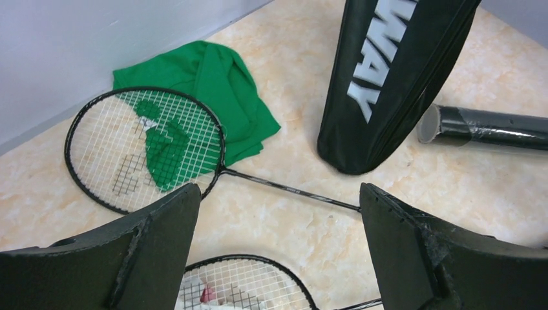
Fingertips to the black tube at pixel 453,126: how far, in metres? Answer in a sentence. The distance separating the black tube at pixel 453,126 from the fingertips is 0.395 metres.
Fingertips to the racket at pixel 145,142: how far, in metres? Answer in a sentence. The distance separating the racket at pixel 145,142 from the fingertips is 0.348 metres.
